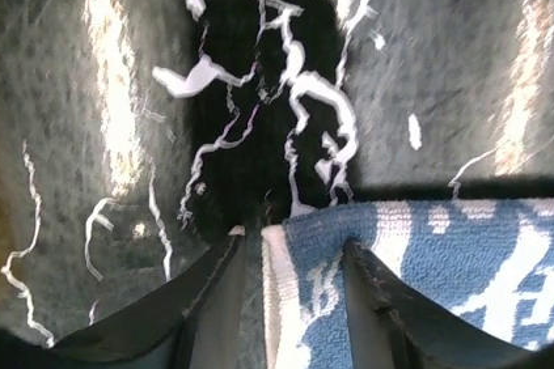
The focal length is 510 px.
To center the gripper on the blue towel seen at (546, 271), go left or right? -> right
